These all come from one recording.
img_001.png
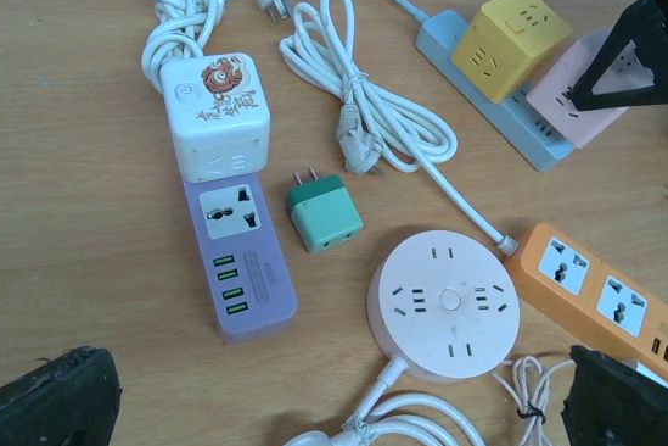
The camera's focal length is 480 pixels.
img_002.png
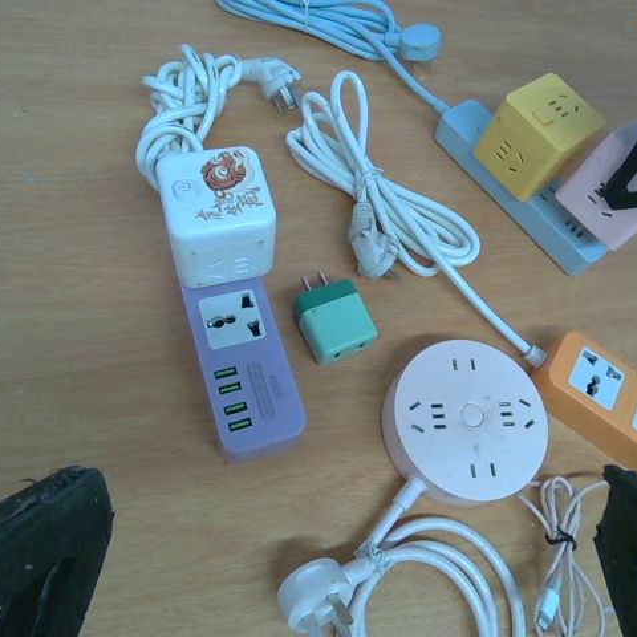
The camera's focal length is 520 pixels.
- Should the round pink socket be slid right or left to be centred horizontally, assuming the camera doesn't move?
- left
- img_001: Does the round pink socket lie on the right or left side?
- right
